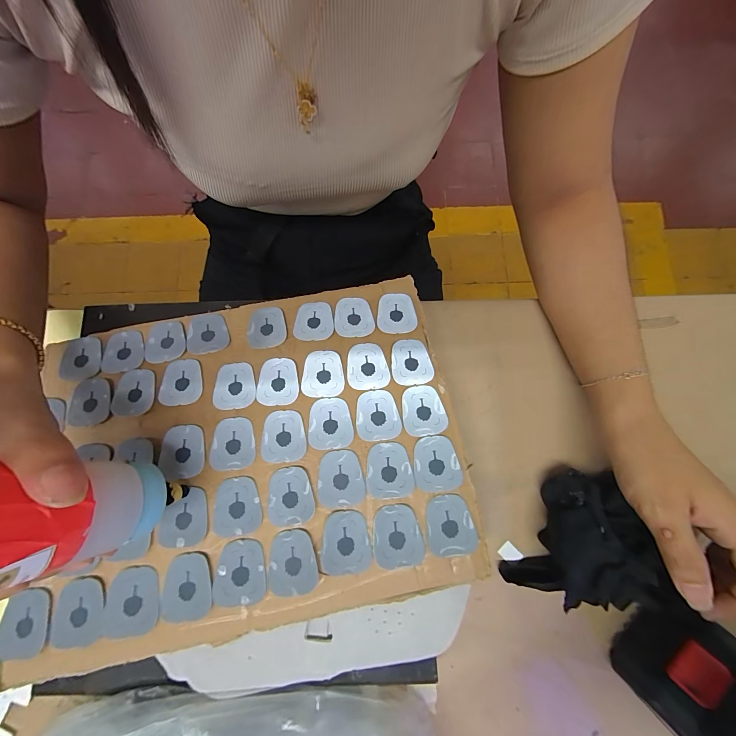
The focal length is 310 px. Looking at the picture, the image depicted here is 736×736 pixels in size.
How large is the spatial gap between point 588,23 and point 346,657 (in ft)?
1.34

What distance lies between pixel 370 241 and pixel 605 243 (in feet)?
0.88

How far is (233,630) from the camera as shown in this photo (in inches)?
7.94

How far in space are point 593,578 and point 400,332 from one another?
0.22m

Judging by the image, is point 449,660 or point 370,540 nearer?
point 370,540

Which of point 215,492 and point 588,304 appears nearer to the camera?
point 215,492

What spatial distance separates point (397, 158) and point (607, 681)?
0.46 meters

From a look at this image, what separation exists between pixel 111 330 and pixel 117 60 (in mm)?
195

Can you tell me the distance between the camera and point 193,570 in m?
0.21

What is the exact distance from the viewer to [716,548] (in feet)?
0.66

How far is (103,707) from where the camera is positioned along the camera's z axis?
215 millimetres

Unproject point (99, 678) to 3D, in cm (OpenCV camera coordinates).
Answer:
(-19.9, 23.0, 22.9)

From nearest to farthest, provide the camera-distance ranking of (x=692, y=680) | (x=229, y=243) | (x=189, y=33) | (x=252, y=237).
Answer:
(x=189, y=33) → (x=692, y=680) → (x=252, y=237) → (x=229, y=243)

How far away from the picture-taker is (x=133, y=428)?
243mm

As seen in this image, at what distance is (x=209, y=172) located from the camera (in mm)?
237

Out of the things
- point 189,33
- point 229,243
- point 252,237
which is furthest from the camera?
point 229,243

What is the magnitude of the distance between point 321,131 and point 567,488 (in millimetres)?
323

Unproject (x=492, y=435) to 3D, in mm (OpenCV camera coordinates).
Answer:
(115, 63, 286)

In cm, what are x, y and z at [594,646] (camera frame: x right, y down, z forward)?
(18.7, 23.0, 25.6)

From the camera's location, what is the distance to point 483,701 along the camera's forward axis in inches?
9.74

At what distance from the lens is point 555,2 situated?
0.555 ft

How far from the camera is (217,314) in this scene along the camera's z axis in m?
0.28
